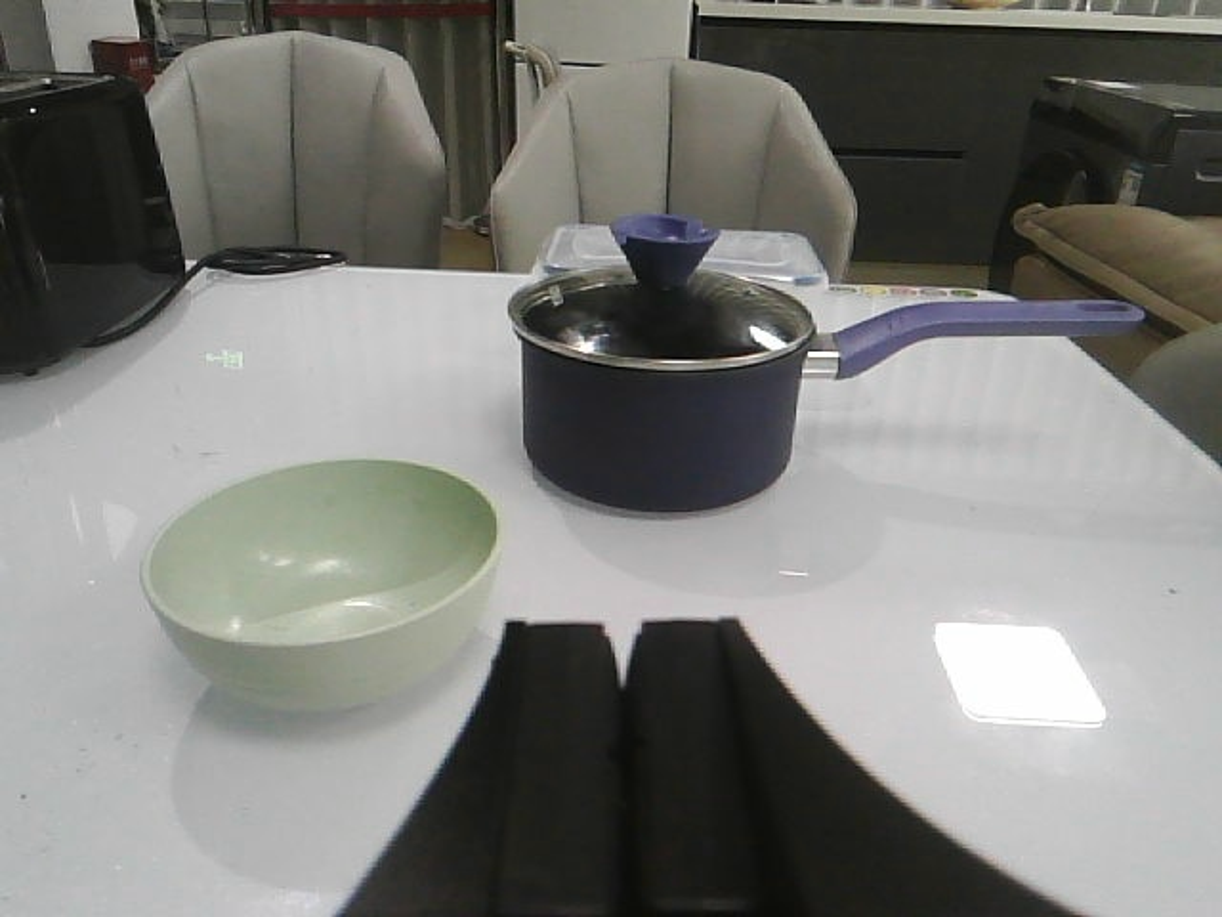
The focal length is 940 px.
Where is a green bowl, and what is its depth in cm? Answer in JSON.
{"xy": [316, 587], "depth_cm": 43.7}
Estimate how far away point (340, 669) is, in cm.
32.6
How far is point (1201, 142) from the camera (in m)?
1.626
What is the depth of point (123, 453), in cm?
55.3
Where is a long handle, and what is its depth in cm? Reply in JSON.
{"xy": [867, 342], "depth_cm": 52.7}
